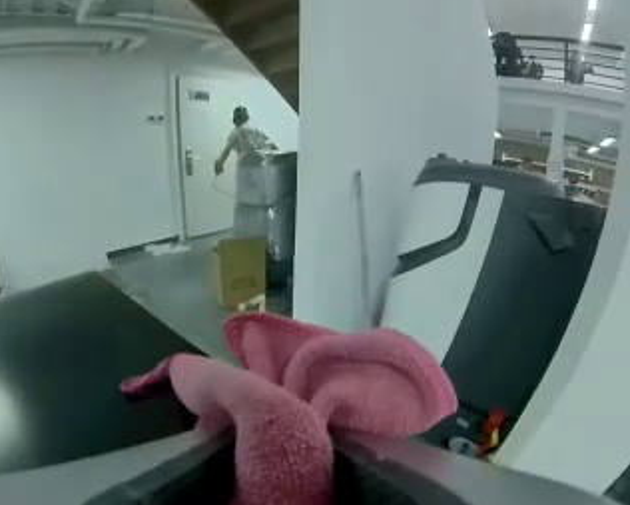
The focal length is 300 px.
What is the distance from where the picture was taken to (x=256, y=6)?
6.106 feet

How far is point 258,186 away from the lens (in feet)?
7.722

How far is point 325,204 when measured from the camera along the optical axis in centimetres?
108.6

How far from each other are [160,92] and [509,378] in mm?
3933

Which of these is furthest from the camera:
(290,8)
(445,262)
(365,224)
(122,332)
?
(290,8)

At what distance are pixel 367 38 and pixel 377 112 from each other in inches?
11.58

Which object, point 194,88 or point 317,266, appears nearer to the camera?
point 317,266

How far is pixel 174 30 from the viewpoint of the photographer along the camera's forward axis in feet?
7.985

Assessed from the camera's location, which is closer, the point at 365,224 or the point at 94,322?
the point at 94,322

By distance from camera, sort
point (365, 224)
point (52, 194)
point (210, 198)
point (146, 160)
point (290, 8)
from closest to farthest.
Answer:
point (365, 224) < point (290, 8) < point (52, 194) < point (146, 160) < point (210, 198)

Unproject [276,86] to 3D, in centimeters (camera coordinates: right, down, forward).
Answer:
(-33.3, -155.5, 265.4)

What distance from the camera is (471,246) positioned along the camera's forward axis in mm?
990

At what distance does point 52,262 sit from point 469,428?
369.3cm

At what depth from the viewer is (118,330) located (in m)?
0.239

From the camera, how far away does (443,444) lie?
1.024 m

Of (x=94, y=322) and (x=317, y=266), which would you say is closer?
(x=94, y=322)

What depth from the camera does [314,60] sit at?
3.074ft

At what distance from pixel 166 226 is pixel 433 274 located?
10.944 ft

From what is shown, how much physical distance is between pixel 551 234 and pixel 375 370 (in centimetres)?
99.0

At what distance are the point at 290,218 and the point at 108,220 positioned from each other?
2.126 m

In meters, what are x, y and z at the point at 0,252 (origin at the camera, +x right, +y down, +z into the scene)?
(-3.004, -0.083, 2.019)

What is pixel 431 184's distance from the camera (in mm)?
1084

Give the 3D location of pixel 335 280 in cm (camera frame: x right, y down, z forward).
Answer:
(8.7, 11.4, 124.1)
